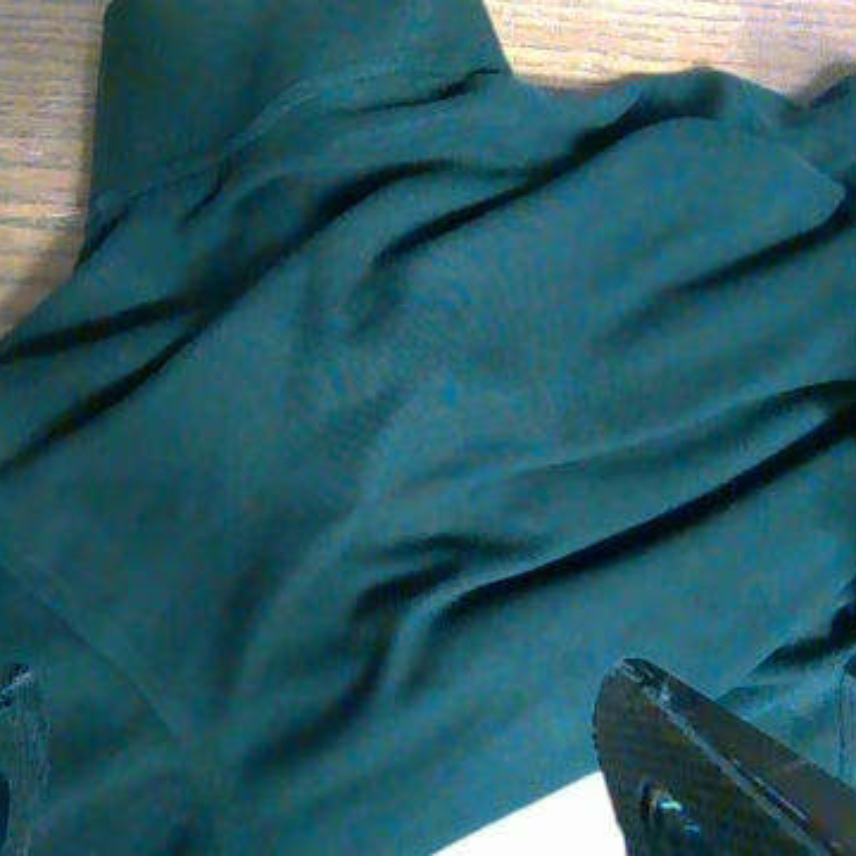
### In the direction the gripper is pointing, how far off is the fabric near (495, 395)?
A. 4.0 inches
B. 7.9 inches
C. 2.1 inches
B.

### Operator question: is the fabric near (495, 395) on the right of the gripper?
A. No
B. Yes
B.

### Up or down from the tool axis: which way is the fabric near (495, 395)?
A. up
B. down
B.

